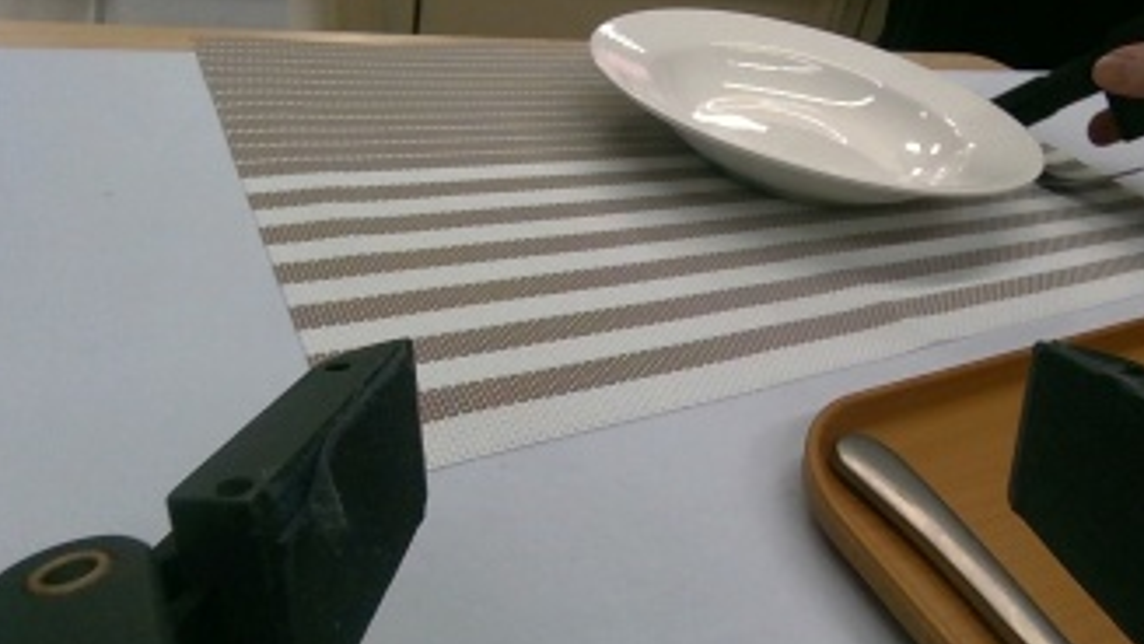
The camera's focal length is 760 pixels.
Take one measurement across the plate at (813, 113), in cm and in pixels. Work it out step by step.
Physical size ≈ 19.5 cm
Edge pixels: (593, 42), (1018, 184)
Apparent size = √((1018 - 593)² + (184 - 42)²) = 448 px
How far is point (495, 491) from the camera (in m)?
0.18
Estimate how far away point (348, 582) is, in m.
0.08
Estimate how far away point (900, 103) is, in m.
0.40
